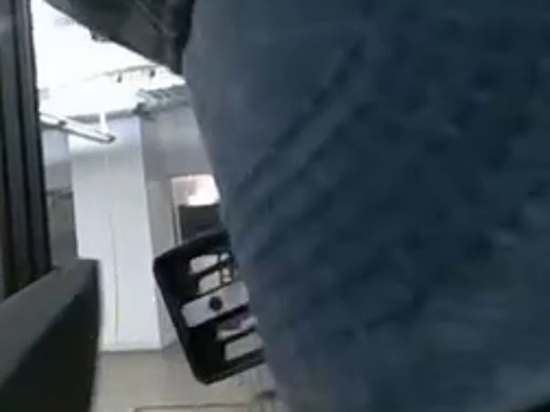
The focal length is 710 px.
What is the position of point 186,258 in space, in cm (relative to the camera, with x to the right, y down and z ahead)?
(-3.7, 2.1, 28.9)

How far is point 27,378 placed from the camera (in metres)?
0.071

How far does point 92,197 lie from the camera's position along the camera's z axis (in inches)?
209.35

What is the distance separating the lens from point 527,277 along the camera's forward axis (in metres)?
0.072

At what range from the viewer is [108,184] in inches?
210.43

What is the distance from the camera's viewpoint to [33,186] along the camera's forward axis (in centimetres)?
62.5

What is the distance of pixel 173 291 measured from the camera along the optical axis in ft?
0.942

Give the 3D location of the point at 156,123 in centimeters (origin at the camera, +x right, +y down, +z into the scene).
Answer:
(-94.1, -65.1, 545.1)

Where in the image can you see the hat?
[485,97]

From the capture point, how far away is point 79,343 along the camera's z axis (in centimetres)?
8.9

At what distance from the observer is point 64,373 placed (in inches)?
3.28
